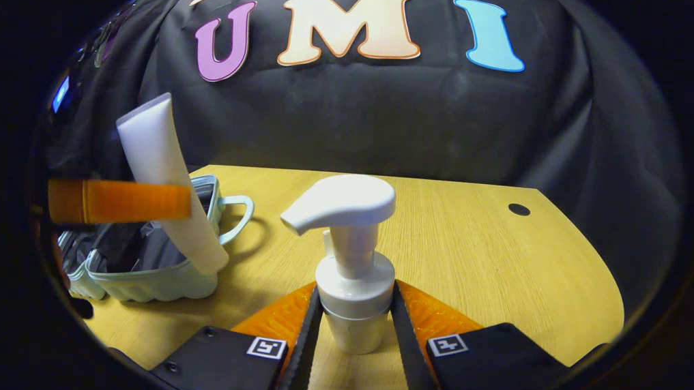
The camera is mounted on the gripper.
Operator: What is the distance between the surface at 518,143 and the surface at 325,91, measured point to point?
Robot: 20.5in
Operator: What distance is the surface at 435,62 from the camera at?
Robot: 15.4in
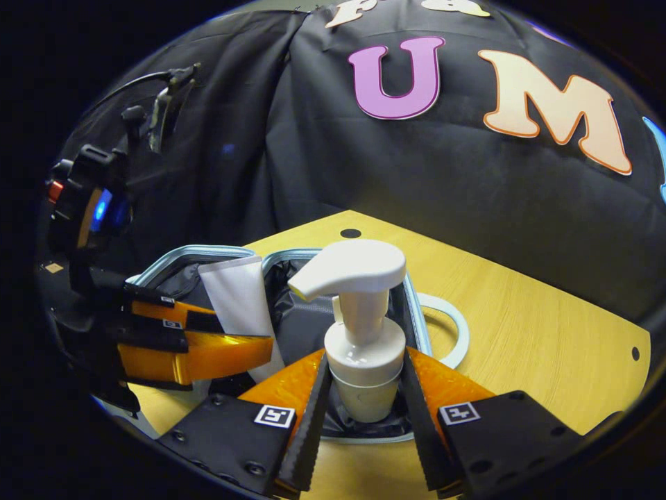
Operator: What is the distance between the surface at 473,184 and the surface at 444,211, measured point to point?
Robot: 4.2in
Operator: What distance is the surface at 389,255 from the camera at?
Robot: 3.6in
